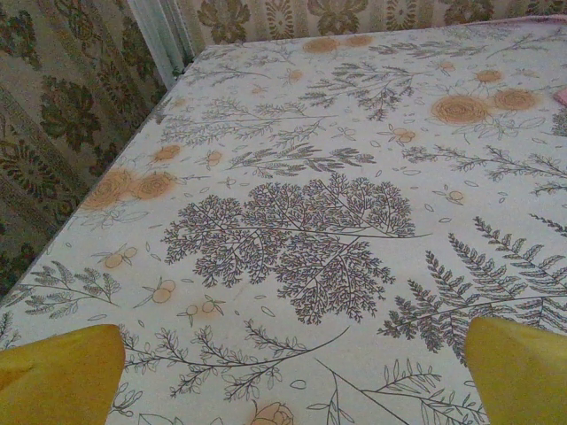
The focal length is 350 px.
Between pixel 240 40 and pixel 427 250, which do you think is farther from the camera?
pixel 240 40

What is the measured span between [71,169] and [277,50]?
0.25 meters

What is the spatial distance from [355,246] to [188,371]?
0.354ft

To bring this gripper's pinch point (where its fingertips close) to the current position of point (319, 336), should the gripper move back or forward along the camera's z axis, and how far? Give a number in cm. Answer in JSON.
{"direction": "forward", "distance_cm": 7.1}

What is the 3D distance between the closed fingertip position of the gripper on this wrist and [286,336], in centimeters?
7.8

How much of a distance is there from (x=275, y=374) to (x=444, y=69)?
29.0 cm

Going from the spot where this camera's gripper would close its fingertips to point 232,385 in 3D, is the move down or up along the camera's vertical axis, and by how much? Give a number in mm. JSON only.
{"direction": "down", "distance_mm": 44}

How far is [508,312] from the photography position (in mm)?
158

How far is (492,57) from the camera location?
12.00 inches

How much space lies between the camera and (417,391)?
0.467 feet

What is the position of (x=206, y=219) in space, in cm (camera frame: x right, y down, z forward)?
(-5.3, 0.4, 22.9)

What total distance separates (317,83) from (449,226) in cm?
19.4

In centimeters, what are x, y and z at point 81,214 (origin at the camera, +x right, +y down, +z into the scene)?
(-15.2, 0.1, 25.3)

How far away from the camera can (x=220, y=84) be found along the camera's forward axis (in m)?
0.35

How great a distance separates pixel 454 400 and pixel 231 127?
0.25 metres

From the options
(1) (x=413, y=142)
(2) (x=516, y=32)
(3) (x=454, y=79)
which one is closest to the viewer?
(1) (x=413, y=142)

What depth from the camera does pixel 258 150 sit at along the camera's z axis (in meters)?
0.27

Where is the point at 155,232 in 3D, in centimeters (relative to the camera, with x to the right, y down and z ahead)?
(-8.7, 1.3, 22.9)

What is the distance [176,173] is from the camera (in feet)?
0.88

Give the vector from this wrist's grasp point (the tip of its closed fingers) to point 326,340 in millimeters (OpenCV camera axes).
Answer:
(17, 26, 69)

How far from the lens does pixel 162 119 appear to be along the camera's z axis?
32.8cm

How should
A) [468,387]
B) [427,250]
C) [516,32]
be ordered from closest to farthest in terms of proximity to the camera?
[468,387] → [427,250] → [516,32]

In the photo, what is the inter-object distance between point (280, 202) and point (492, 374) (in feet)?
0.53

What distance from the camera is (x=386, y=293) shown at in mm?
173

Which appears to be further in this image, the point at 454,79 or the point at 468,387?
the point at 454,79

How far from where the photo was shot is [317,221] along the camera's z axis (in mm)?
212

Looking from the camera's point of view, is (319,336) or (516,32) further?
(516,32)
